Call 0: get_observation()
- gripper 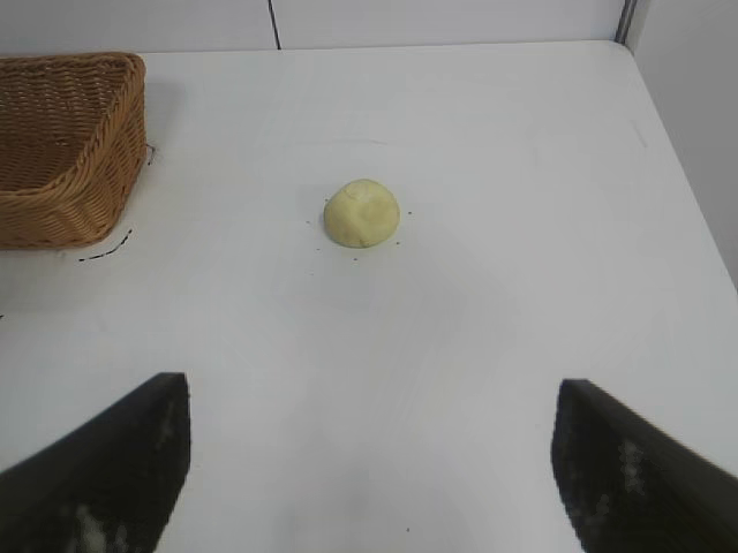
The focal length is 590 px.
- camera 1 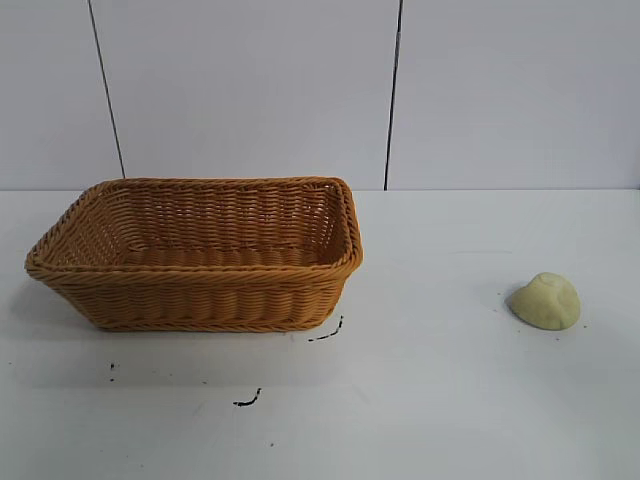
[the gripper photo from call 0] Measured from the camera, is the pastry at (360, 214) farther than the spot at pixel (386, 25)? No
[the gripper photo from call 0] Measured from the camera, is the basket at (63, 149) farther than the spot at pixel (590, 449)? Yes
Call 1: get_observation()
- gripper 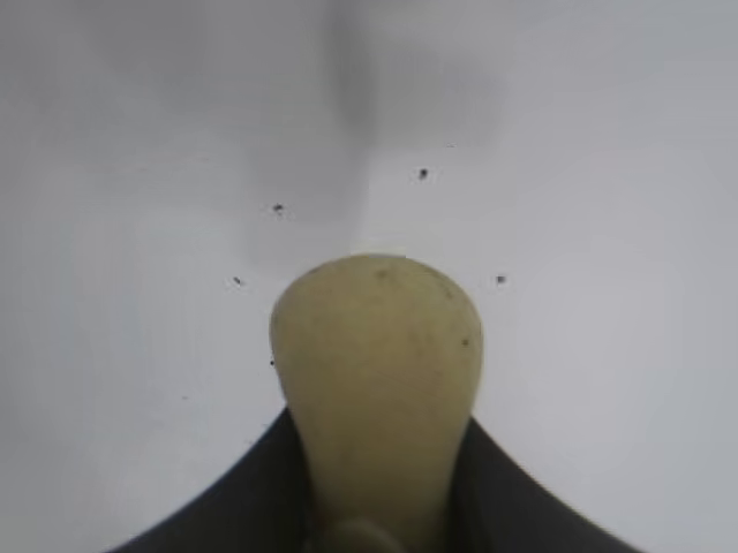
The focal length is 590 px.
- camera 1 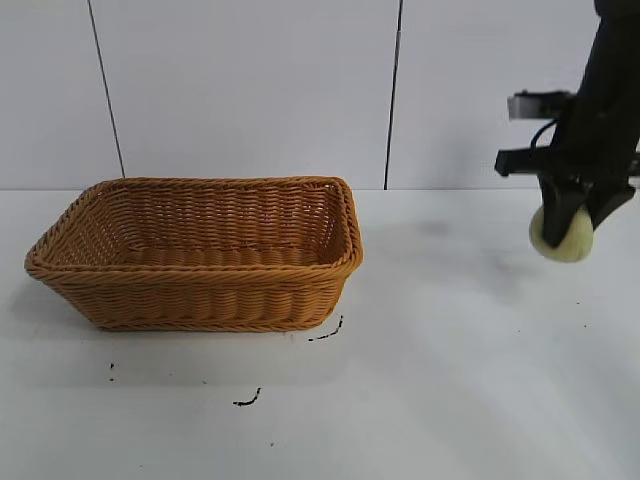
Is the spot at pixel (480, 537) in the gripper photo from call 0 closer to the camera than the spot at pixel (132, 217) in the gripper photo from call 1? No
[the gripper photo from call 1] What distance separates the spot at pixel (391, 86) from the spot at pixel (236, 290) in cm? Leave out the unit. 8.3
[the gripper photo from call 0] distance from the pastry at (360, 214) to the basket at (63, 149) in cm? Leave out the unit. 31.6
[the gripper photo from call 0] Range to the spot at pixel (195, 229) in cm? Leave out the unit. 50.7
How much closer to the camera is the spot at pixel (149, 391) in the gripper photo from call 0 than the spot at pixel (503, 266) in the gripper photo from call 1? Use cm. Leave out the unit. 8.6
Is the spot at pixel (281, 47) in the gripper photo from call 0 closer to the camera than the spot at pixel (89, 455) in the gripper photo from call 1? No
